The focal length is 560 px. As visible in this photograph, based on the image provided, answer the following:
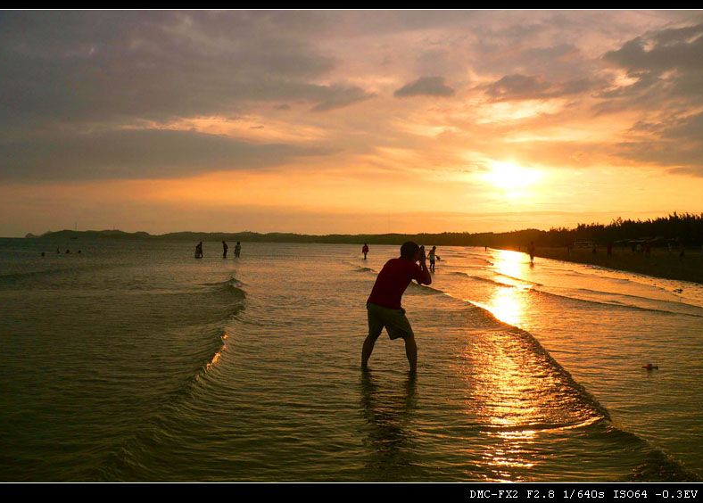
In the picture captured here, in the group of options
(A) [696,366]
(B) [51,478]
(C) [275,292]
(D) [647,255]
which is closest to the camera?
(B) [51,478]

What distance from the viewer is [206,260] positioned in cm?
6451

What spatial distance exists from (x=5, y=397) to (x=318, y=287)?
20.7 metres

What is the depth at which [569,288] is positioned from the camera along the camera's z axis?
28790mm

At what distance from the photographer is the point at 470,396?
26.8 feet

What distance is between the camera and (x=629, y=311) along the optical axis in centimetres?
1864

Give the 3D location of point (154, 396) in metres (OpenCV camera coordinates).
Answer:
(-2.87, 2.12, 8.19)

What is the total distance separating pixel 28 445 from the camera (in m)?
6.17

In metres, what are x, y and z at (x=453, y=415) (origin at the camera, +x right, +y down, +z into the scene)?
(1.32, 2.11, 7.24)

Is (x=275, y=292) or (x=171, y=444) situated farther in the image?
(x=275, y=292)

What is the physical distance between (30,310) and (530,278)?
95.6 ft

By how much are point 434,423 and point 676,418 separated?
3.08m

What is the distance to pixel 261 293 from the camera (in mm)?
24896

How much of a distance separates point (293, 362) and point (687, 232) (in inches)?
2771

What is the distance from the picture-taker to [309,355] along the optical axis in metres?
11.1

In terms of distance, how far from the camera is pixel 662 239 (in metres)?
69.5

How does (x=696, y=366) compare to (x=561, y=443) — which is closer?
(x=561, y=443)

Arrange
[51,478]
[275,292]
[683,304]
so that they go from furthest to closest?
[275,292]
[683,304]
[51,478]

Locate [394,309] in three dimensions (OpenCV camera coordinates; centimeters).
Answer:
(69, 92, 893)

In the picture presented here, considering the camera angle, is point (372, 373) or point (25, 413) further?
point (372, 373)

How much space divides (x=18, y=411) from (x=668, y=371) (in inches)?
399

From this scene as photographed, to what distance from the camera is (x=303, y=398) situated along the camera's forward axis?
8.04 meters

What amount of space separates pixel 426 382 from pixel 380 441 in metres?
2.91
